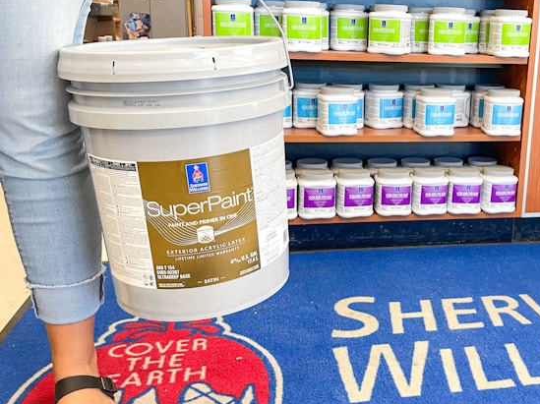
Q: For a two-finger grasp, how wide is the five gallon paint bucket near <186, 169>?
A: Around 253 mm
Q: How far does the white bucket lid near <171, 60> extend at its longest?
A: Around 296 mm
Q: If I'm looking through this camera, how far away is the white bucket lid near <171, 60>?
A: Around 1073 mm
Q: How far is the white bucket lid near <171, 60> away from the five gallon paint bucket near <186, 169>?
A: Around 142 mm
